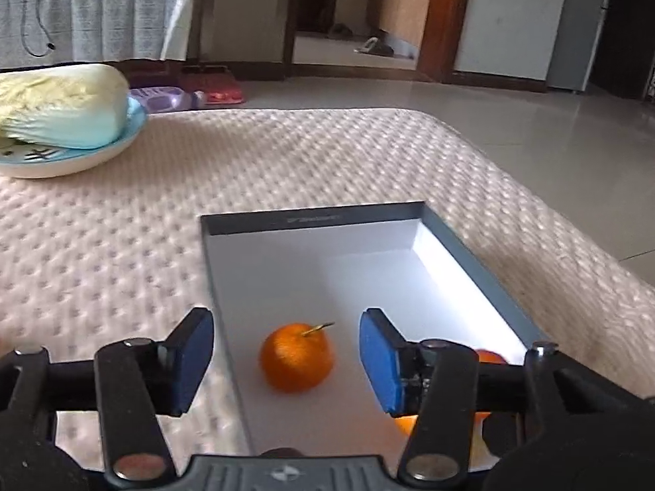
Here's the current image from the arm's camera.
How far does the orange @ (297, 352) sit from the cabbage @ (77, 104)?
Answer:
Approximately 32.2 cm
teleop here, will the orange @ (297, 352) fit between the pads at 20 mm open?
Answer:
No
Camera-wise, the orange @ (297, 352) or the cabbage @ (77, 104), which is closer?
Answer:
The orange
